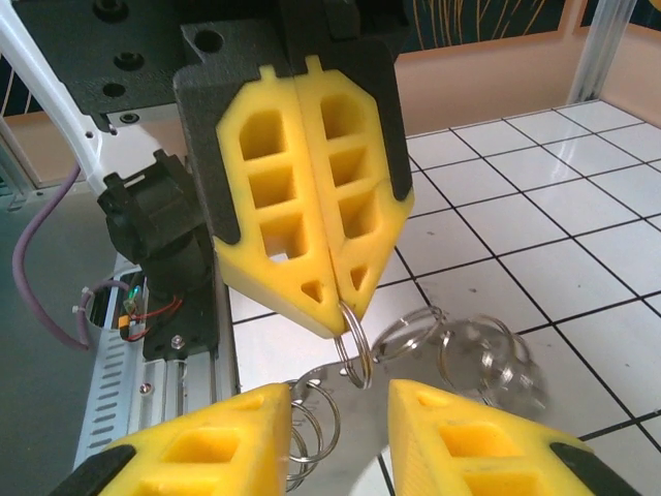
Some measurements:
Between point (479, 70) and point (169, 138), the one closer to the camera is point (169, 138).
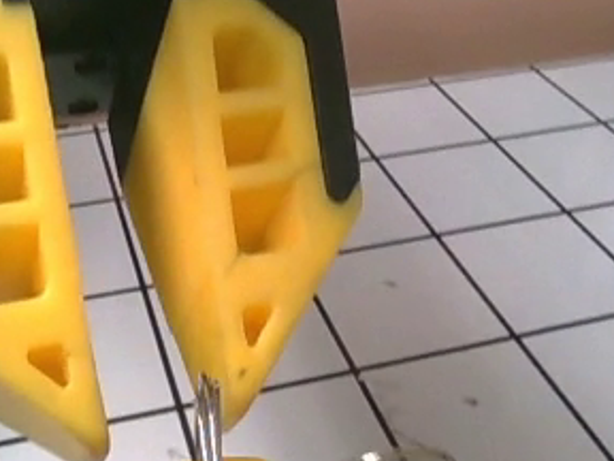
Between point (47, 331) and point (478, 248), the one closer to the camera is point (47, 331).
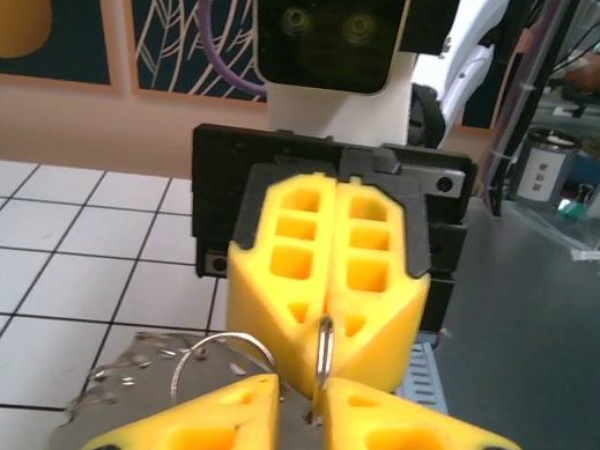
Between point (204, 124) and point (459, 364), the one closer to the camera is point (204, 124).
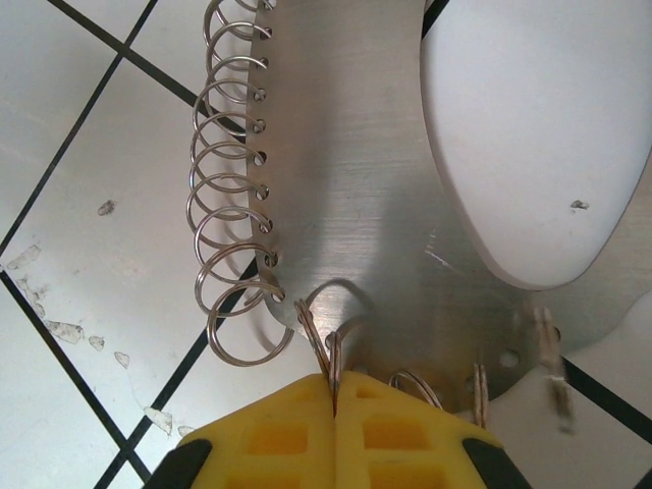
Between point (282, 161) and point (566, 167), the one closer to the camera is point (566, 167).
